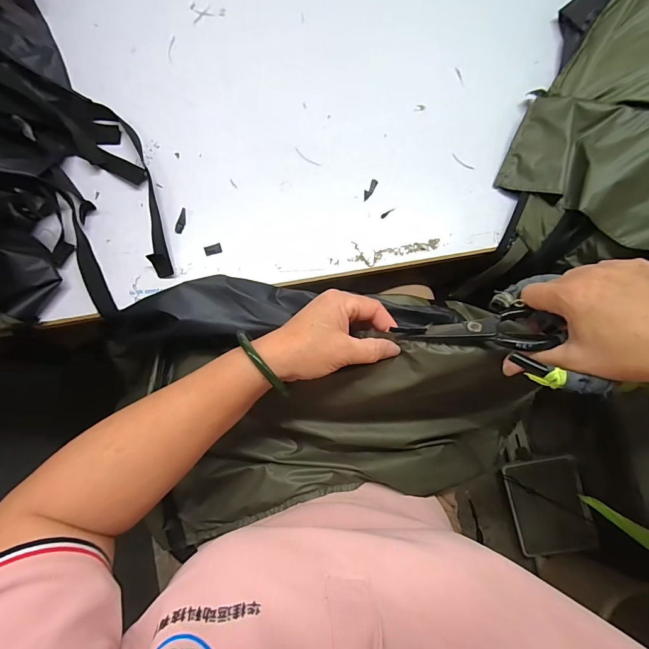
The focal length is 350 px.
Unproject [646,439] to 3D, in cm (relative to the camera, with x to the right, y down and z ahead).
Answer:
(84.4, 30.3, 92.9)

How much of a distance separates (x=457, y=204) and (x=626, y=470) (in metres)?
1.058

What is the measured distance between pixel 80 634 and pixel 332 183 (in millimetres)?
444

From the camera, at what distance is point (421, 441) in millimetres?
408

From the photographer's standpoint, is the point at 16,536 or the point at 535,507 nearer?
the point at 16,536

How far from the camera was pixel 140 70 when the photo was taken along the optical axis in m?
0.430

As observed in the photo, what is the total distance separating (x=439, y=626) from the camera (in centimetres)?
20.9

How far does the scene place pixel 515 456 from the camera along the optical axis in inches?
43.54

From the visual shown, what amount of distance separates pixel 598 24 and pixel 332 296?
483 millimetres

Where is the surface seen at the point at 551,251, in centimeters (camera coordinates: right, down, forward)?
(28.2, -9.0, 44.2)

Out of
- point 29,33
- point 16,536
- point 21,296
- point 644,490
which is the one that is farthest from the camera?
point 644,490

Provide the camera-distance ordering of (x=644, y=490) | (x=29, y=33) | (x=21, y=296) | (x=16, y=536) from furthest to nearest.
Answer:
(x=644, y=490) → (x=29, y=33) → (x=21, y=296) → (x=16, y=536)

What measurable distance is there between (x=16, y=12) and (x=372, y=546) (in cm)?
66.9

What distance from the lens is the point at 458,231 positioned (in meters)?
0.441

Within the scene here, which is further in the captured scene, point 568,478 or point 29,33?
point 568,478

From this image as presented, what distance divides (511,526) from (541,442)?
1.051 ft

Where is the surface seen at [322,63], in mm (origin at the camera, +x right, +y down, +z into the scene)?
(-3, -332, 451)

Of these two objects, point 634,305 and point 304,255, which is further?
point 304,255

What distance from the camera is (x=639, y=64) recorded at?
0.399 m

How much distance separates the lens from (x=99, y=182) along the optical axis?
1.349ft

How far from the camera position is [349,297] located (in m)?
0.309

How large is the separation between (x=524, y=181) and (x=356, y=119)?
0.722 feet

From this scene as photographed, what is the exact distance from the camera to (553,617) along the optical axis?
0.215 m
